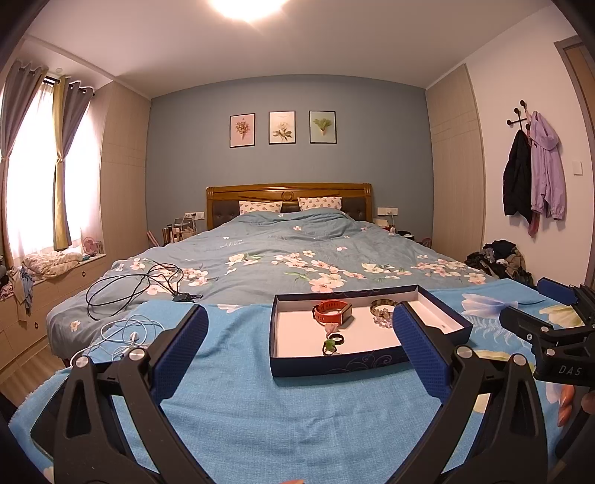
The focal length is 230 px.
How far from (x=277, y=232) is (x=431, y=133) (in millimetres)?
2311

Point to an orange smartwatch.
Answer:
(331, 312)

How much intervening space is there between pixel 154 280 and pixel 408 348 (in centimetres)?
92.8

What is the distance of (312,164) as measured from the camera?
240.3cm

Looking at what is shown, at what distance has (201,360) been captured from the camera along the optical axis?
257 mm

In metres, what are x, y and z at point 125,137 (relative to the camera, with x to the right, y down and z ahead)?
(-2.011, -1.185, 1.864)

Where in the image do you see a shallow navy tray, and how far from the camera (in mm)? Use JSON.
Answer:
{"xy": [336, 366], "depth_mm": 244}

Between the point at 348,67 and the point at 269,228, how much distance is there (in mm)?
2022

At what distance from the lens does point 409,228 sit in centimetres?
254.9

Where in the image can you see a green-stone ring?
(329,348)

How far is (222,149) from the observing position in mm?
2361

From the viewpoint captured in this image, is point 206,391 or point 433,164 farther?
point 433,164

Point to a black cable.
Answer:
(130, 286)

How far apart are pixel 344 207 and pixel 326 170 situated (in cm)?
45.6

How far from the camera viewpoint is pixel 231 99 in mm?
2248

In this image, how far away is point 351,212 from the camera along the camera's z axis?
2371mm

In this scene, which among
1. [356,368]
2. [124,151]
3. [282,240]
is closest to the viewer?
[356,368]

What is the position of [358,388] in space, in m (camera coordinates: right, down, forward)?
(0.067, 0.171, 0.218)

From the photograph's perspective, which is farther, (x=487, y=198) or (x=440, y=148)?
(x=440, y=148)

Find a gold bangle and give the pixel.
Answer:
(383, 305)

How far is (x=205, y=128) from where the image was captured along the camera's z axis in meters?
2.307

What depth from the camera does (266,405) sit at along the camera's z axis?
7.64 inches
